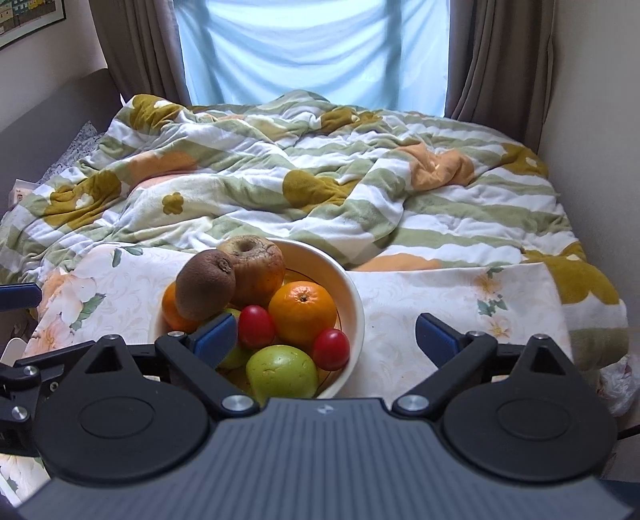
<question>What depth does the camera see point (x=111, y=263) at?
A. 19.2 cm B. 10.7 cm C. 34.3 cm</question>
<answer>C</answer>
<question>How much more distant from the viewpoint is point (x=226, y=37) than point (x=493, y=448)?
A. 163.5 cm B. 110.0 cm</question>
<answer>B</answer>
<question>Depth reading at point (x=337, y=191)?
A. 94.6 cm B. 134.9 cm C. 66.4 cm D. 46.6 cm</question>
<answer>C</answer>
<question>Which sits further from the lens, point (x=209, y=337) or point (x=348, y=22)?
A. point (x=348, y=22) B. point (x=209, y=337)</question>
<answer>A</answer>
